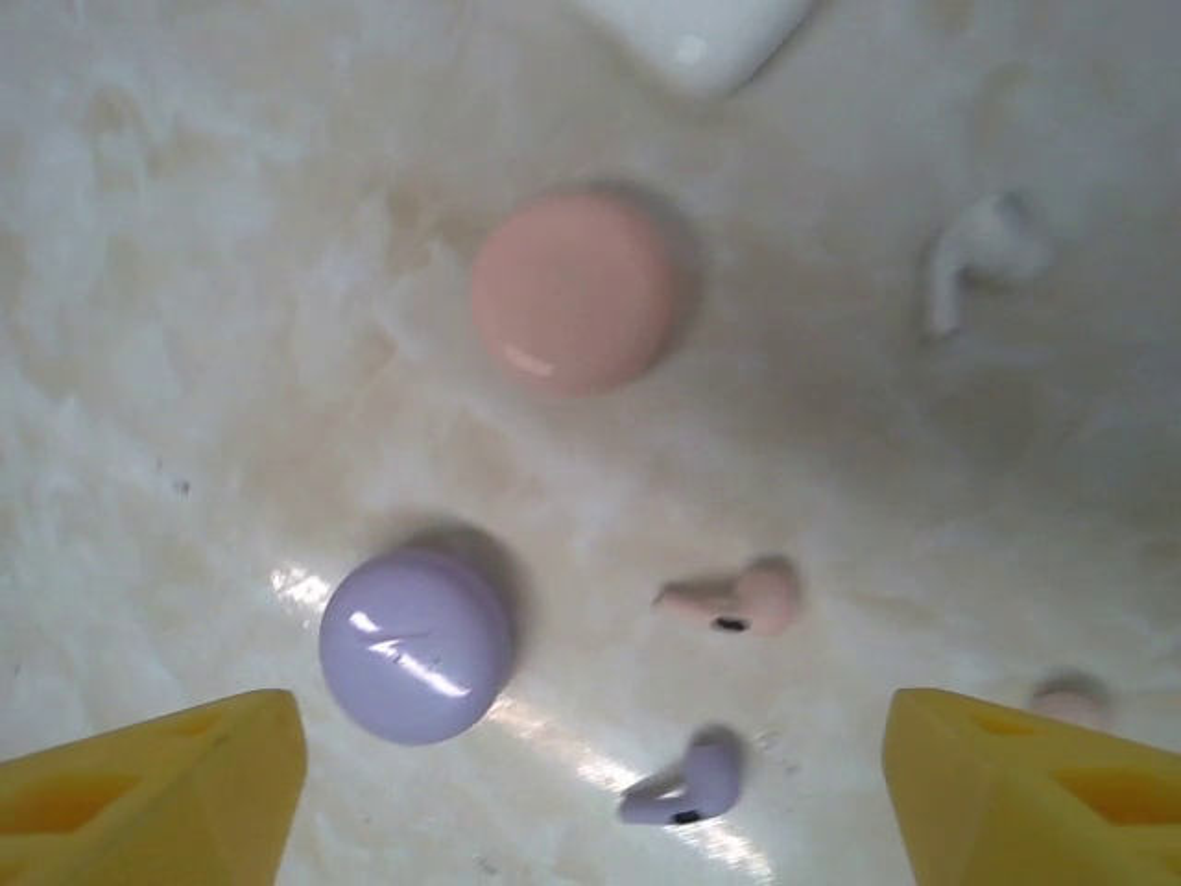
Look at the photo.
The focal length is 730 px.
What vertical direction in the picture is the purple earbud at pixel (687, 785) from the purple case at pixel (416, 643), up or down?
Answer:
down
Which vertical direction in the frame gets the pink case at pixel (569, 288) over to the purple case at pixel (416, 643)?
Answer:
down
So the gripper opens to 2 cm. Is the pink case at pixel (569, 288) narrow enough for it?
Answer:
no
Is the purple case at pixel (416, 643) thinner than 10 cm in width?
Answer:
yes
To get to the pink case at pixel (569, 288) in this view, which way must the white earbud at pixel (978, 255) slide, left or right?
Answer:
left
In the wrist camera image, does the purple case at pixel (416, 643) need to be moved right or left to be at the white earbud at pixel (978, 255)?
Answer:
right
